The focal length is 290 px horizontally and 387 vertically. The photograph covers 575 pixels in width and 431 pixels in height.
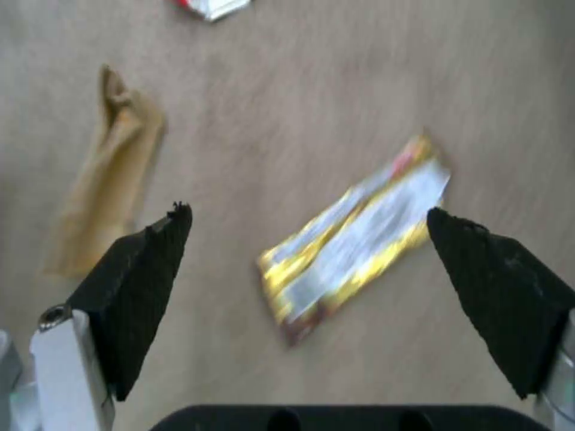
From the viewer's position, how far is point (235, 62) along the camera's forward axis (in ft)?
1.29

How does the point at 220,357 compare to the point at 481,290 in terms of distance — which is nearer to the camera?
the point at 481,290

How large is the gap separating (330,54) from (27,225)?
43.0 centimetres

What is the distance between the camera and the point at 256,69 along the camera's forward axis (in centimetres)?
38.3

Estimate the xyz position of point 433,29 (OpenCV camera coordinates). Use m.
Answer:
(0.178, -0.172, 0.354)

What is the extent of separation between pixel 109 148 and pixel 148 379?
19.9 centimetres

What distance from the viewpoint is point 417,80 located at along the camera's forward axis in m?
0.34

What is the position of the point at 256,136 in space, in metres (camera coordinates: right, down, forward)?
(-0.039, -0.073, 0.356)

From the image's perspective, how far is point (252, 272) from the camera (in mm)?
313

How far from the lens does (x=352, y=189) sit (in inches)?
12.52

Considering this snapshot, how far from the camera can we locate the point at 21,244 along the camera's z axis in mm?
375

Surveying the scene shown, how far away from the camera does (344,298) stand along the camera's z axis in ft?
0.93

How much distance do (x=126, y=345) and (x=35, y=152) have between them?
1.546 ft

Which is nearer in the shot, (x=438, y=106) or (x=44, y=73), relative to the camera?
(x=438, y=106)

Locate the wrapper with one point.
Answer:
(359, 233)

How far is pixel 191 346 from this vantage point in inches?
11.96

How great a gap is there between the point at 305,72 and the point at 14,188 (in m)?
0.42
